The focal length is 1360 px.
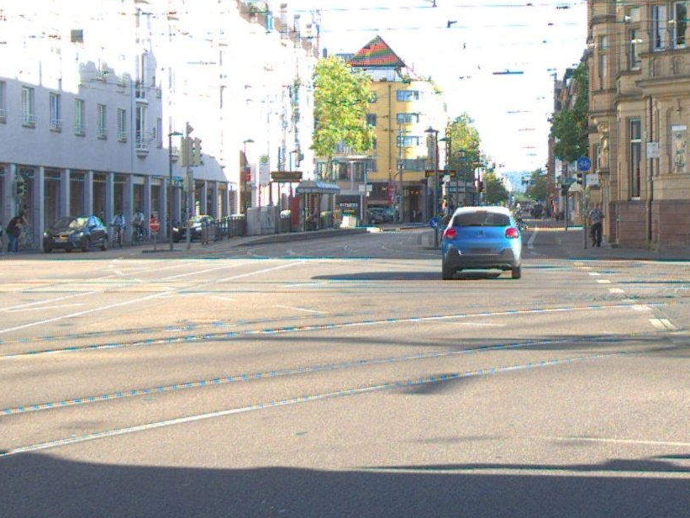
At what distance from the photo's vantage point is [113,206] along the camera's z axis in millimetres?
71062

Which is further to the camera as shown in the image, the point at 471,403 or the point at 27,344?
the point at 27,344

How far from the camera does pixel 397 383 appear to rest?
12.1 metres

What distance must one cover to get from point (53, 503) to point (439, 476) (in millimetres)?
2098

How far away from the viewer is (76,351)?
1563 centimetres

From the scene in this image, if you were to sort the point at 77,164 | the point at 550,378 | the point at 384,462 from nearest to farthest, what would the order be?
the point at 384,462, the point at 550,378, the point at 77,164

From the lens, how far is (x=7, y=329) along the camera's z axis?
62.5 ft

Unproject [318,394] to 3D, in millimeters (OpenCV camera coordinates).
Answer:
(-210, 1060, 11374)

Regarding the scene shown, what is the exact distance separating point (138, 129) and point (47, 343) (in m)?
59.3

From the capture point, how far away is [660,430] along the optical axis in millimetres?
9351

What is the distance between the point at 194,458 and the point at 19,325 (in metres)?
12.0

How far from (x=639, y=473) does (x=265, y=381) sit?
5415 mm

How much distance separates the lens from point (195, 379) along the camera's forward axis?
12.6 m

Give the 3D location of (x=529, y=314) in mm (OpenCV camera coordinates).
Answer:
(2658, 783, 19573)

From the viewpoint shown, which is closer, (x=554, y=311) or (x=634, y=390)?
(x=634, y=390)

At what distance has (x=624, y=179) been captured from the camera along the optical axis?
5063 centimetres

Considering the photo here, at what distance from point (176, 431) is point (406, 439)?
1.70m

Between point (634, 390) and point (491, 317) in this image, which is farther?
point (491, 317)

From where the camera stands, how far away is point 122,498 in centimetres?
747

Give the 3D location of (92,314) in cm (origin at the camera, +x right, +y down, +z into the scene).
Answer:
(-384, 80, 2177)

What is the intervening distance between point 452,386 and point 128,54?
6383 centimetres

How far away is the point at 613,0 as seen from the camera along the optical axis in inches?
2031

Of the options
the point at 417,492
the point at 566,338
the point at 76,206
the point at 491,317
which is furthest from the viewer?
the point at 76,206
